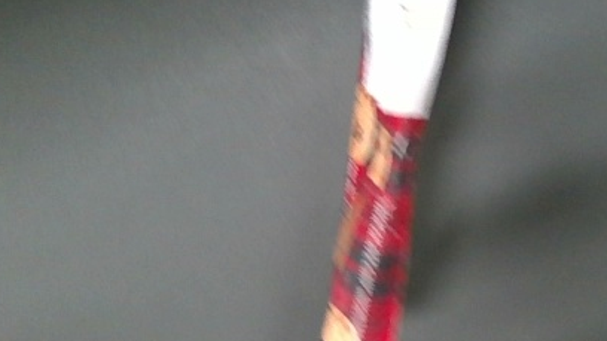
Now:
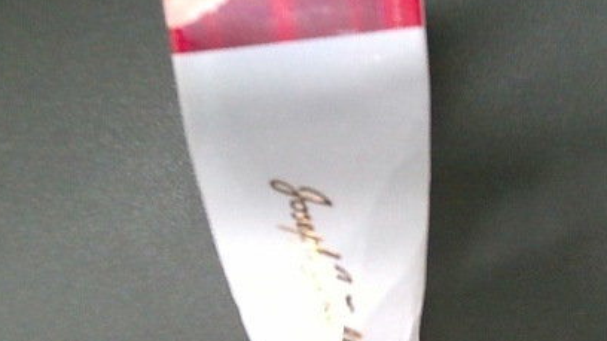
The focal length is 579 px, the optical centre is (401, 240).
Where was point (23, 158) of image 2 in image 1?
[230, 16]
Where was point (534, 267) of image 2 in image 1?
[483, 69]
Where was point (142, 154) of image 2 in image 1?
[287, 13]
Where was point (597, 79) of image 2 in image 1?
out of view
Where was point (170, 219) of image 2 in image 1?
[301, 46]
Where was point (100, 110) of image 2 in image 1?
out of view
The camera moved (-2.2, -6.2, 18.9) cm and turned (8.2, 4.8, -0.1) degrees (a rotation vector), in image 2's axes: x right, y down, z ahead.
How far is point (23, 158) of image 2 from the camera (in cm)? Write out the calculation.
Match in image 1: (230, 16)
Lens distortion: small
Corrected for the turn = (230, 16) rotated by (-8.2, -4.8, 0.1) degrees = (185, 102)
Parallax in x = 185 - 23 = 162 px
Pixels from centre = 185 - 401 = -216 px
Depth = (focal length · move right - pixels from centre · move ahead) / parallax = (579 · (-2.2) - (-216) · 18.9) / 162 = (-1273.8 - (-4082.4)) / 162 = 2808.6 / 162 = 17.3 cm
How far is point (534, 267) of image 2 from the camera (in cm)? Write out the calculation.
Match in image 1: (483, 69)
Lens distortion: small
Corrected for the turn = (483, 69) rotated by (-8.2, -4.8, 0.1) degrees = (432, 157)
Parallax in y = 157 - 267 = -110 px
Pixels from centre = 157 - 240 = -83 px
Depth = (focal length · move down - pixels from centre · move ahead) / parallax = (579 · (-6.2) - (-83) · 18.9) / (-110) = (-3589.8 - (-1568.7)) / (-110) = -2021.1 / (-110) = 18.4 cm
